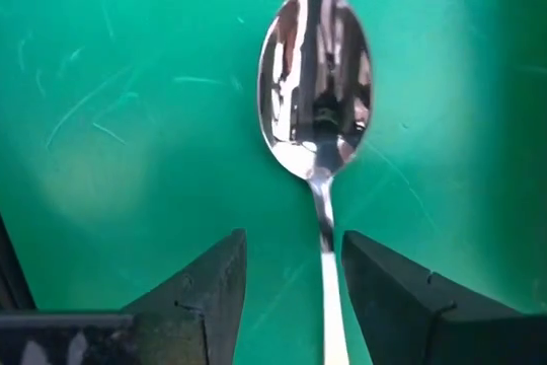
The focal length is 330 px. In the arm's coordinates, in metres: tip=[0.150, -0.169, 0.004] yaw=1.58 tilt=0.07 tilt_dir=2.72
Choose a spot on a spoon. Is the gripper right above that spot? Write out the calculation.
Spoon: pixel (316, 75)
Spot straight below the gripper: (291, 221)
Offset right in the picture ≈ 0.004 m
Offset up in the picture ≈ 0.053 m
Picture right, in the arm's axes = (cos(yaw), sin(yaw)) = (cos(1.58), sin(1.58)) = (-0.009, 1.000)
Picture up, in the arm's axes = (-sin(yaw), cos(yaw)) = (-1.000, -0.009)
Move = offset right × picture right + offset up × picture up = 0.004 × (-0.009, 1.000) + 0.053 × (-1.000, -0.009) = (-0.053, 0.004) m
Goal = tip + move = (0.150, -0.169) + (-0.053, 0.004) = (0.097, -0.165) m
Length of the move = √((-0.053)² + 0.004²) = 0.053 m
Lined up (within 0.02 m)? 0.053 ≥ 0.02, so no
